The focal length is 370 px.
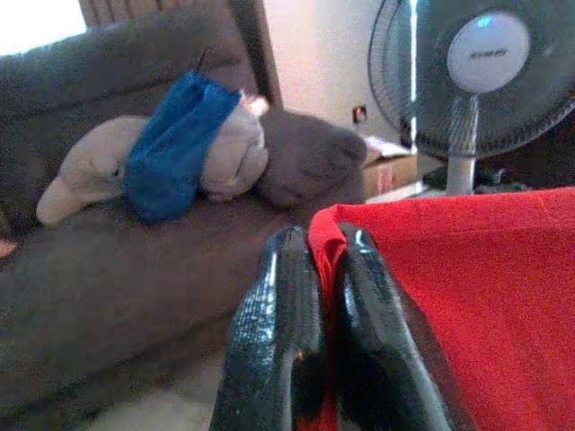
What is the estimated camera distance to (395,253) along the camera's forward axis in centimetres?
10.3

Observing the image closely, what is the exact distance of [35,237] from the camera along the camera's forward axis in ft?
2.83

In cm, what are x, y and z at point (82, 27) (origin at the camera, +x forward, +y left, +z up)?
(109.0, 62.8, 57.5)

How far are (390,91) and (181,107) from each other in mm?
448

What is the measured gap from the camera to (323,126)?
84.4cm

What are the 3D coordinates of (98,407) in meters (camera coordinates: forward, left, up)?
(0.781, 0.414, -0.411)

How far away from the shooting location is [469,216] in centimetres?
10.6

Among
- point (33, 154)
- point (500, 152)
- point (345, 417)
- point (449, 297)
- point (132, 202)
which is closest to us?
point (345, 417)

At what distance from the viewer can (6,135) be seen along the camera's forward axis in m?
0.94

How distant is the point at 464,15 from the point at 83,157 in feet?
2.78

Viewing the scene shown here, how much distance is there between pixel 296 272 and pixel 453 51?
538mm

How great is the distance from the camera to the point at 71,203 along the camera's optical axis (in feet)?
2.98

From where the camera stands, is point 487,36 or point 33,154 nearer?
point 487,36

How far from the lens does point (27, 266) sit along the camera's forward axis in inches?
29.82

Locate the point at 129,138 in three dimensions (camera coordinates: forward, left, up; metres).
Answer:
(0.902, 0.399, 0.195)

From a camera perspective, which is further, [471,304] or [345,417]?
[471,304]

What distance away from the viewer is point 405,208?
107 millimetres

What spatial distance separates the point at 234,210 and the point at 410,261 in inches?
28.76

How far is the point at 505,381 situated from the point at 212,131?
771mm

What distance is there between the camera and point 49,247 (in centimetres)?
78.9

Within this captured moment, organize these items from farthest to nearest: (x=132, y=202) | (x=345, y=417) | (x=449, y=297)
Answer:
(x=132, y=202) → (x=449, y=297) → (x=345, y=417)

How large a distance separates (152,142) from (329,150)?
15.22 inches
